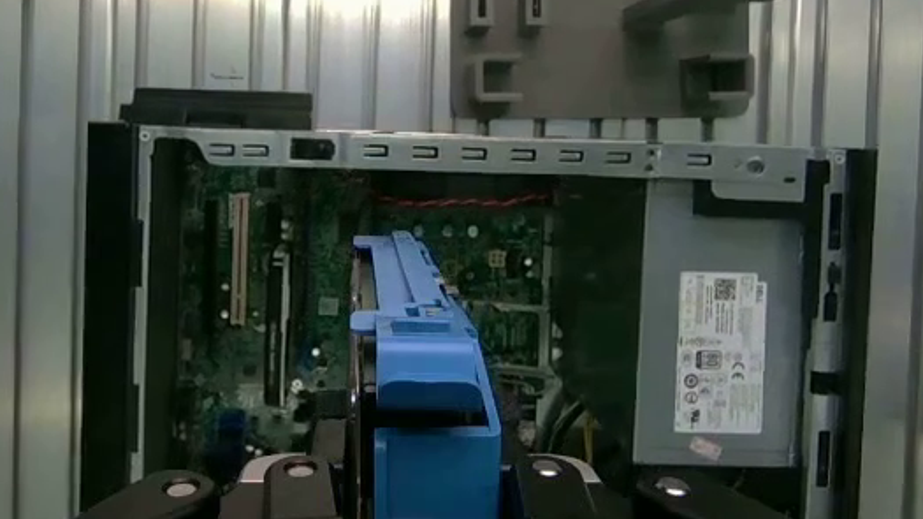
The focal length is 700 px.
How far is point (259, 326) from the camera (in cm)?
47.0
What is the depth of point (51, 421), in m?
0.488
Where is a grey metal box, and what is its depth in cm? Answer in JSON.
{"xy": [721, 234], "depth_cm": 33.1}
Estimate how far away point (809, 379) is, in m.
0.326
